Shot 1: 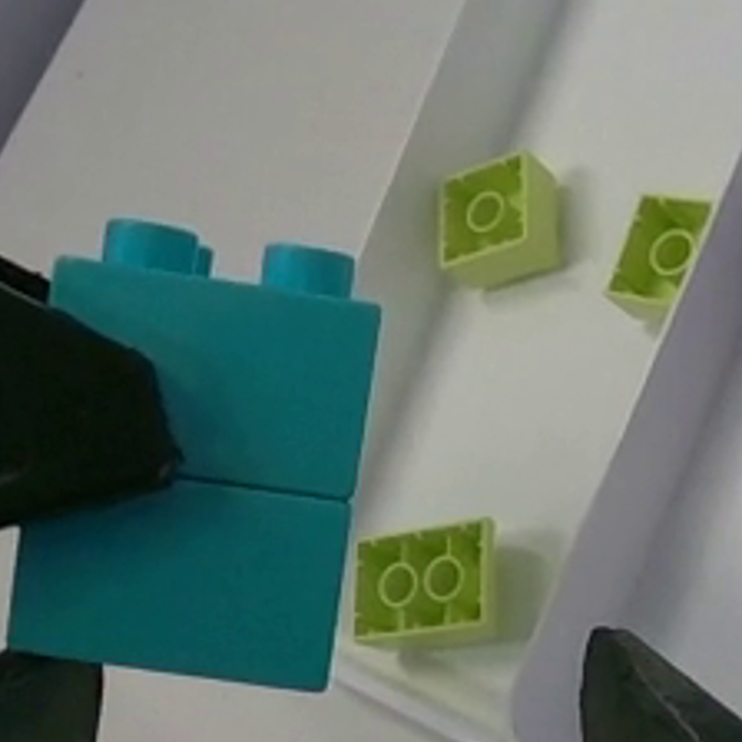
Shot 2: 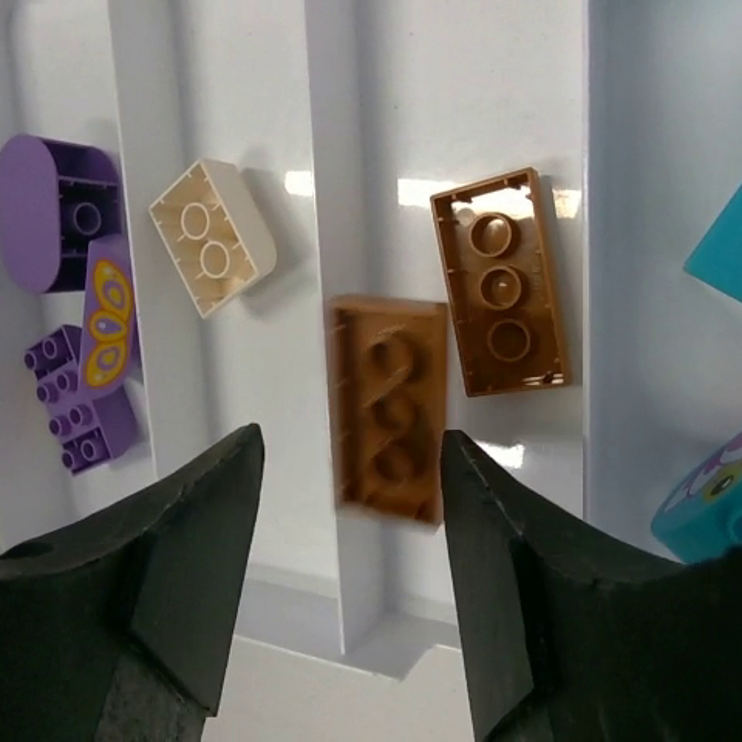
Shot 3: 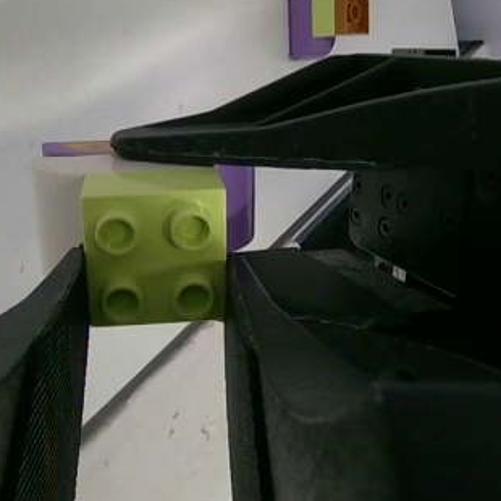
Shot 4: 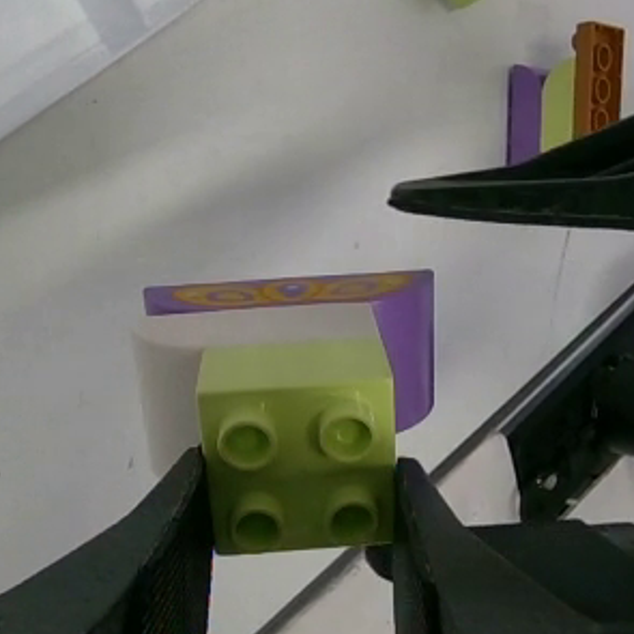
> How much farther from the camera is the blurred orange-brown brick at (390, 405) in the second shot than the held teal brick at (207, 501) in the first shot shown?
5.2 centimetres
